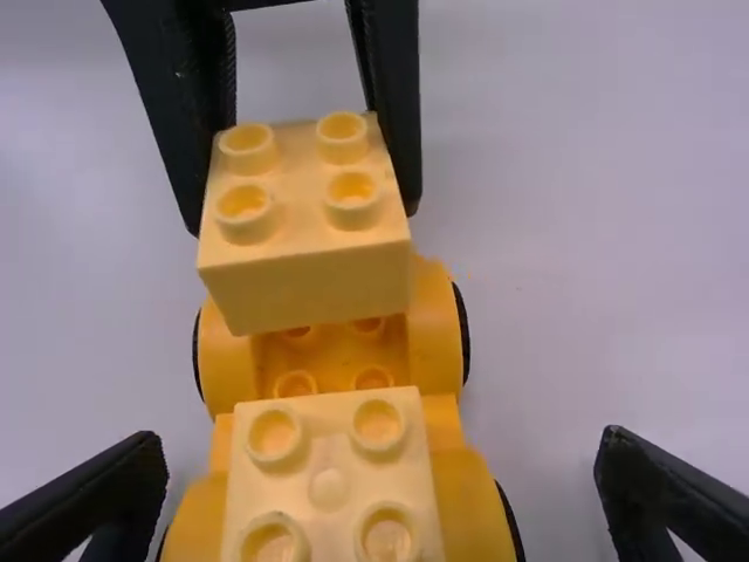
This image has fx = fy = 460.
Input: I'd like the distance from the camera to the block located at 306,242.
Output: 0.074 m or so.
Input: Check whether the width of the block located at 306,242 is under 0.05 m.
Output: Yes
